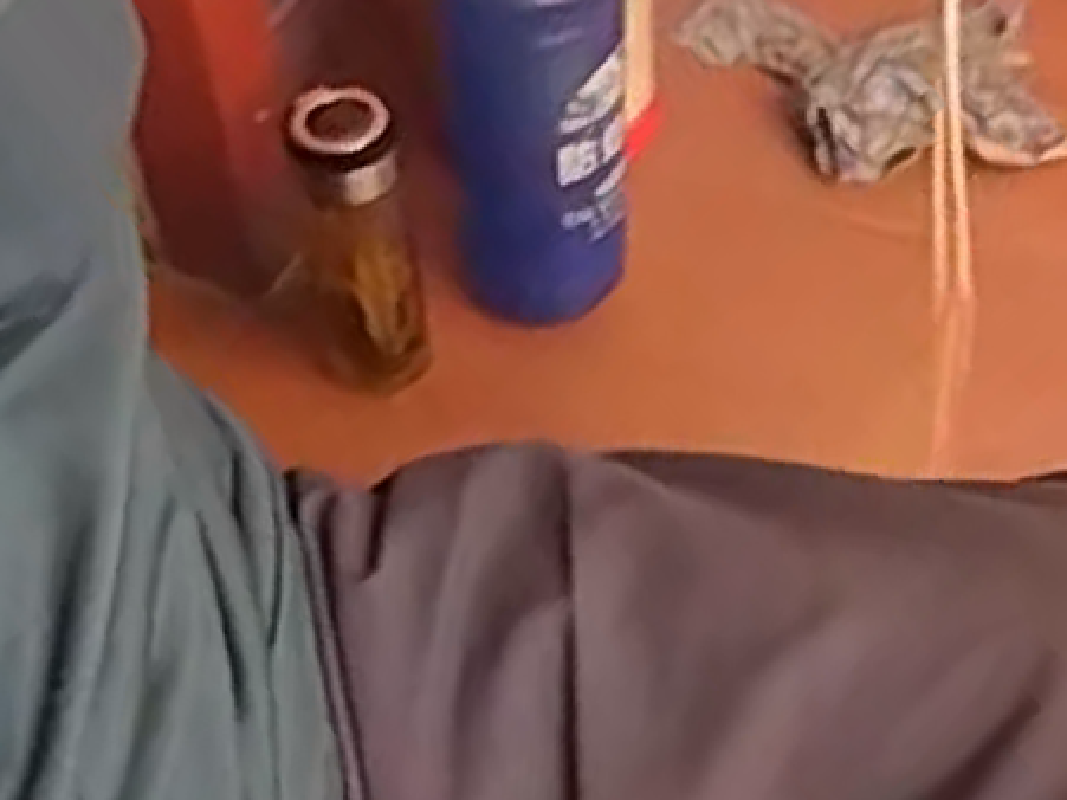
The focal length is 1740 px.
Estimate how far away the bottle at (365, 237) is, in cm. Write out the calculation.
Endpoints: (332, 86), (381, 388)
Real size ≈ 18.1 cm
Size in pixels = sqrt((381 - 332)^2 + (388 - 86)^2) = 306 px
Depth = focal length * real size / size in pixels = 1740 * 18.1 / 306 = 102.9 cm
